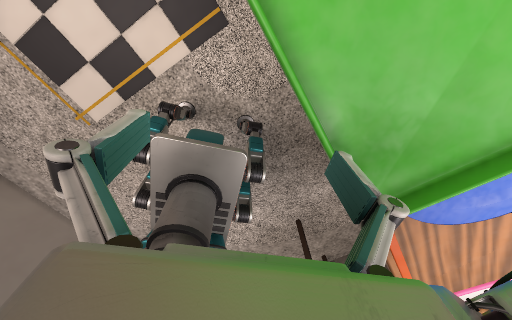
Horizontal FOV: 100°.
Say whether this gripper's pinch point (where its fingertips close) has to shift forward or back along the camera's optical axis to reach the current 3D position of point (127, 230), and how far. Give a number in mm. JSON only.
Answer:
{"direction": "back", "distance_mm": 101}

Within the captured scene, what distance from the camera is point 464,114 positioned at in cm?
33.8

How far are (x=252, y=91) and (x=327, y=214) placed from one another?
106.6cm

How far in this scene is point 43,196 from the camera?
4.669 ft

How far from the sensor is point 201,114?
1.18 metres

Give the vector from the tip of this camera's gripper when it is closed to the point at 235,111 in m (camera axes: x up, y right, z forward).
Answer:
(0.254, -0.104, 1.008)

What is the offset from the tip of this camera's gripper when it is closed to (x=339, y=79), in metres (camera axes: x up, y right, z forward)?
(0.108, 0.132, 0.147)

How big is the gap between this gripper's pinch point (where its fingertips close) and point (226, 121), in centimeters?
106.7

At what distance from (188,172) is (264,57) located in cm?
68.9

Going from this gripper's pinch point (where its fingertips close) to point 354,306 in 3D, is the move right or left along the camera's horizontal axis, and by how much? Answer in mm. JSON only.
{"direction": "right", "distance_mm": 31}

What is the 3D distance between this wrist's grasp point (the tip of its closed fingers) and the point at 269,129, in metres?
1.09

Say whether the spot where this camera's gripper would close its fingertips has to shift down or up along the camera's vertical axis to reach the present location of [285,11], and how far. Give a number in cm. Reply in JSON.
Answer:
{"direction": "up", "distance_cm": 18.5}

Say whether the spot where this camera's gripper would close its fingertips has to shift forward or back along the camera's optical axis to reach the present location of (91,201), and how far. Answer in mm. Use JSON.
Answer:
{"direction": "back", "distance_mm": 93}

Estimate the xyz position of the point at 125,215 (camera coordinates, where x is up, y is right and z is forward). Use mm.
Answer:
(-397, -933, 1539)

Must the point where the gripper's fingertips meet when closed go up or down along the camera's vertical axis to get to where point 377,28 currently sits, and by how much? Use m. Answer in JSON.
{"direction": "up", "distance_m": 0.166}

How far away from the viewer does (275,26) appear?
29.2 centimetres

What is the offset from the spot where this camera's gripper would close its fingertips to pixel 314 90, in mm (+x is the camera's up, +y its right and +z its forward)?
(94, 97, 154)

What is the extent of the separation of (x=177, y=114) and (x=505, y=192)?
106.1 cm

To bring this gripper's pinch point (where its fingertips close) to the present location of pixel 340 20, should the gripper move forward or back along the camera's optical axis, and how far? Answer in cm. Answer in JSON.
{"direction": "forward", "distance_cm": 11.6}

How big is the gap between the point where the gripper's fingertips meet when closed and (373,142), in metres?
0.28
